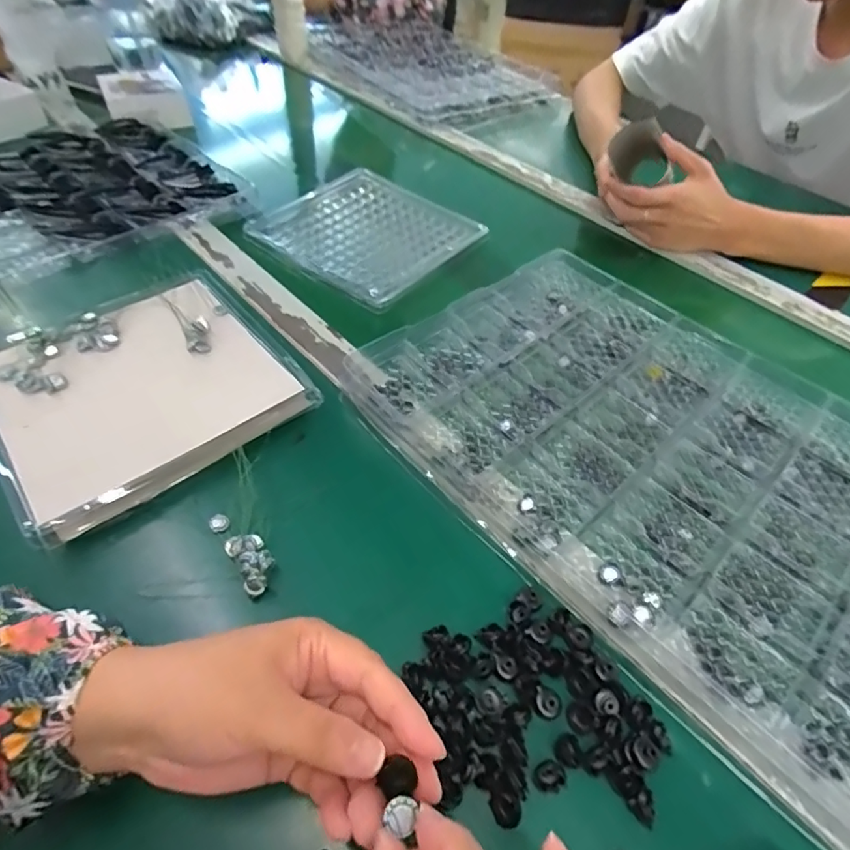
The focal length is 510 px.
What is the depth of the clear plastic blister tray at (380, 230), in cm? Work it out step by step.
Opposite edges: (244, 227), (487, 233)
Physical size ~ 29.3 cm
Apparent size = sqrt((487 - 244)**2 + (233 - 227)**2) = 243 px
Depth = focal length * physical size / apparent size = 510 * 29.3 / 243 = 61.5 cm
